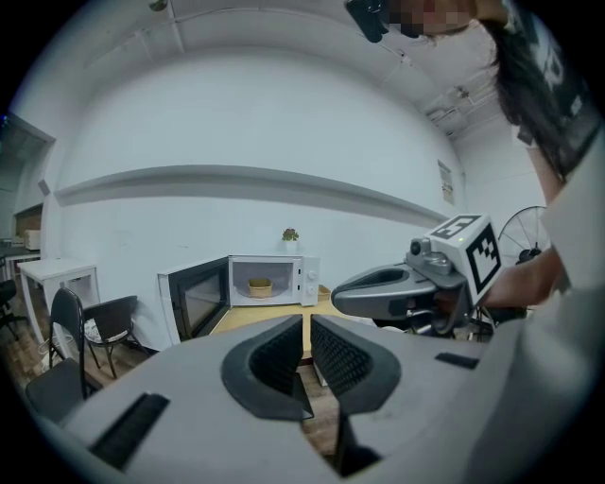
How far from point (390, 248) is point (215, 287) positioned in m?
1.383

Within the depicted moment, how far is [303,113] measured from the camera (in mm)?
852

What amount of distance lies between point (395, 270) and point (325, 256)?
2.933ft

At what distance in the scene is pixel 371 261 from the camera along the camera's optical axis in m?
1.164

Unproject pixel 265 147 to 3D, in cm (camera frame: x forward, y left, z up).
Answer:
(78.4, 24.3, 58.7)

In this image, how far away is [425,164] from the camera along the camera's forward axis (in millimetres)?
1214

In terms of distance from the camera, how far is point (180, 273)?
26.7 centimetres

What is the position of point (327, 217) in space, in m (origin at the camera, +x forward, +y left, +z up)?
(1.060, -0.179, 0.178)

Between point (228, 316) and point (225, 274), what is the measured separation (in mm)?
178

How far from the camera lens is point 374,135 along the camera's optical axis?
101.8 cm

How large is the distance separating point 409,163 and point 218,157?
1.651 m

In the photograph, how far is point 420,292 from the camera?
0.113m

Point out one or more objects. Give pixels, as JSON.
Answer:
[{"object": "container", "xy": [259, 287]}]

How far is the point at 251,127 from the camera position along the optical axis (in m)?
0.760

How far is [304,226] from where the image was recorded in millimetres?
1016

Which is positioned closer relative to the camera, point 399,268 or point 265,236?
point 399,268

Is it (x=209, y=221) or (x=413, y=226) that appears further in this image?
(x=413, y=226)

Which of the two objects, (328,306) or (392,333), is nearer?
(392,333)
